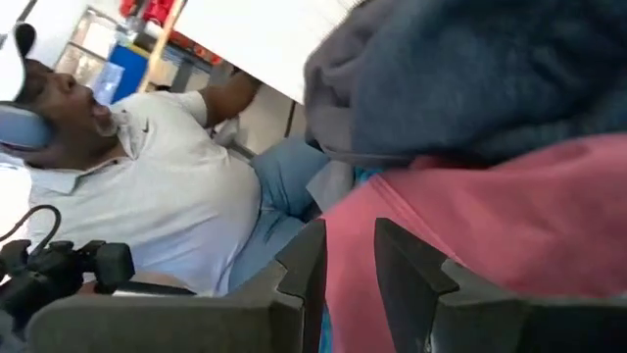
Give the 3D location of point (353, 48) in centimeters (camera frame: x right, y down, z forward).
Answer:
(3.0, -10.3, 25.2)

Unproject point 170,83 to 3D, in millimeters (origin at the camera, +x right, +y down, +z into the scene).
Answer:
(-1272, -828, 2781)

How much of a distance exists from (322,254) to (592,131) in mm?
111

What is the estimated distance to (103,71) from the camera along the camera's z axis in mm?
1668

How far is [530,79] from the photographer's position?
110 mm

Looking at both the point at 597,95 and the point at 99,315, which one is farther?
the point at 597,95

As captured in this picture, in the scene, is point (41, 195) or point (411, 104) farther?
point (41, 195)

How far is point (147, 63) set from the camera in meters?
1.81

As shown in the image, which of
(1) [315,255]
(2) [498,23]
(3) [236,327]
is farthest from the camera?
(2) [498,23]

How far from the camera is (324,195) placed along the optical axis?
1.372 ft

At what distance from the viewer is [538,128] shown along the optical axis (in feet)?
0.39

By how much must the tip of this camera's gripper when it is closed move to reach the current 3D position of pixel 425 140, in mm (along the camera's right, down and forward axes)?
(32, -33, 14)

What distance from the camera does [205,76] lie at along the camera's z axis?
9.899 feet

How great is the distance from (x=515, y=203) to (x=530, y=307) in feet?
0.28

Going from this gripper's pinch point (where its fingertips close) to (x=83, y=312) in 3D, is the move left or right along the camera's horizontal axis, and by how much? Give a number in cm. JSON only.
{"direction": "left", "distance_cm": 3.6}

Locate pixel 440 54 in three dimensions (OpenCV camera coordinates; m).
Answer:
(0.044, -0.044, 0.112)

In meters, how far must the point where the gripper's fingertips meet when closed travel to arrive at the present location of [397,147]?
0.04

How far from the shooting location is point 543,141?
119mm

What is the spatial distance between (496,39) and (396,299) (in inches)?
3.66

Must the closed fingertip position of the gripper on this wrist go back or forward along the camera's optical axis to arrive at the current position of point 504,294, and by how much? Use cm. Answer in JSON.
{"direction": "back", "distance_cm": 5.1}

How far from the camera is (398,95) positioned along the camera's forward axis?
0.395 feet

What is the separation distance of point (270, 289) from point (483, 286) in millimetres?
41

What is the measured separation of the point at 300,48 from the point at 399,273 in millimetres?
351

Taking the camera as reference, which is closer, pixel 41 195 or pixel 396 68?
pixel 396 68

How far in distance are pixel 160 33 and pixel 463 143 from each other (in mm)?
2287

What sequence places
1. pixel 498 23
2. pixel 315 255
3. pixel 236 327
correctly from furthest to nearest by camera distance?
pixel 498 23
pixel 315 255
pixel 236 327

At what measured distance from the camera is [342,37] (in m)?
0.26
